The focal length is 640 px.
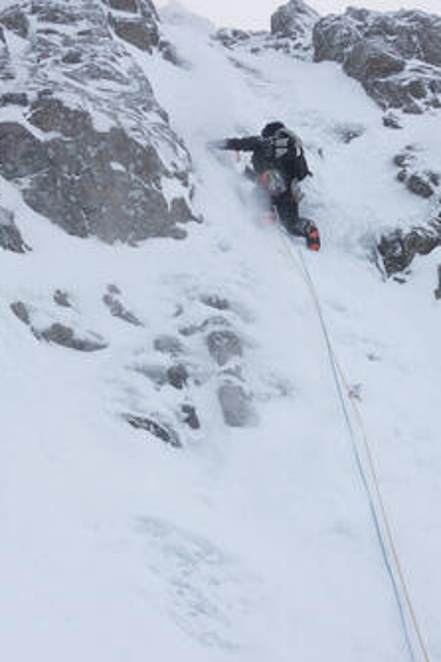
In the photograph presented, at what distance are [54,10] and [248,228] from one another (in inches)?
290

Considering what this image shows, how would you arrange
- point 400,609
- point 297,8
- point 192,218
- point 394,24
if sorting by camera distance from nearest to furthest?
point 400,609 → point 192,218 → point 394,24 → point 297,8

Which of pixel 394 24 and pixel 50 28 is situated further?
pixel 394 24

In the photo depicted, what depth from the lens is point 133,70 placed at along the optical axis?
48.4 feet

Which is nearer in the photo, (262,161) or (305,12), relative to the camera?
(262,161)

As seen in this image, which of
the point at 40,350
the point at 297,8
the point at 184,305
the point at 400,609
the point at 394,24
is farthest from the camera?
the point at 297,8

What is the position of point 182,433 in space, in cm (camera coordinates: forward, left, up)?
(828, 49, -133)

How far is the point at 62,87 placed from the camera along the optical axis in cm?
1224

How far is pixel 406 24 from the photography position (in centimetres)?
2446

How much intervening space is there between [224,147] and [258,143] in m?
0.86

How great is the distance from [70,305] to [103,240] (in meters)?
2.17

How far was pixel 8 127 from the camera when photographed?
11.2m

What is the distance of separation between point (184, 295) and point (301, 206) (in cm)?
600

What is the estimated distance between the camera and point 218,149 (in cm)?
1572

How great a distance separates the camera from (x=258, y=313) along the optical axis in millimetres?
10609

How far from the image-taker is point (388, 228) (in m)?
15.0

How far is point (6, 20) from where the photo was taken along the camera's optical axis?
14598mm

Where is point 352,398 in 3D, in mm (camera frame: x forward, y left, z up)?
(9580, -1982, -1003)

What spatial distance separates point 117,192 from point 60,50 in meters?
4.58

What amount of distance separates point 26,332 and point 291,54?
21.1 m

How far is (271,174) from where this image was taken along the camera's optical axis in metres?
14.4

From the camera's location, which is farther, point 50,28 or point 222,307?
point 50,28

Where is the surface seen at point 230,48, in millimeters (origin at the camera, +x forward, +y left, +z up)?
(26746, -401, 11825)
